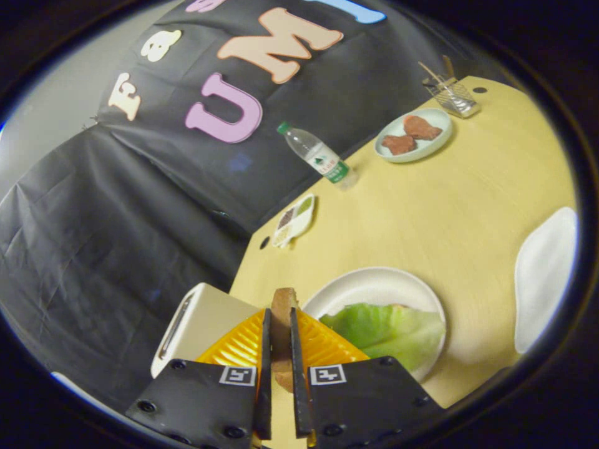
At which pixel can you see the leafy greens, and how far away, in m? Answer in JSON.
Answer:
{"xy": [387, 327], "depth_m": 0.172}

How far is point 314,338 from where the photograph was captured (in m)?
0.099

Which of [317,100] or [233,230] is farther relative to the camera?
[233,230]

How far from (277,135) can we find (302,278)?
63.9 cm

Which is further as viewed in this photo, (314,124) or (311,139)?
(314,124)

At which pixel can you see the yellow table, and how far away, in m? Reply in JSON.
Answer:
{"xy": [440, 212], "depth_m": 0.240}

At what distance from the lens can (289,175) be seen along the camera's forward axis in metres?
0.856

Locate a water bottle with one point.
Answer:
(319, 156)

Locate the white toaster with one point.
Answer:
(194,325)

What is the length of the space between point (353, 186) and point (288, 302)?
407 millimetres

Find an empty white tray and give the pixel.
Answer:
[543, 274]

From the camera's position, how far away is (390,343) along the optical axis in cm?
15.5

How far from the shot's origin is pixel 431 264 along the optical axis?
207 mm

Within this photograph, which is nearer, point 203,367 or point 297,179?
point 203,367

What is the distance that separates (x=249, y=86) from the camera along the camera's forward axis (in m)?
0.587

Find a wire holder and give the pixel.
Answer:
(453, 93)

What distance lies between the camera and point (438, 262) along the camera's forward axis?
0.659 feet

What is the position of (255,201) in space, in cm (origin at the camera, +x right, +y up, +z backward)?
(-20.9, 13.0, -95.9)

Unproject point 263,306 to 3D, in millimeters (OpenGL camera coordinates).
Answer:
(-78, -210, -419)

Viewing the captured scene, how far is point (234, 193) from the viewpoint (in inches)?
37.10

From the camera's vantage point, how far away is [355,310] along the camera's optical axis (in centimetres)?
21.1

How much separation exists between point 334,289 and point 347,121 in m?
0.670

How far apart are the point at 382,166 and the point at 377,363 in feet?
1.525
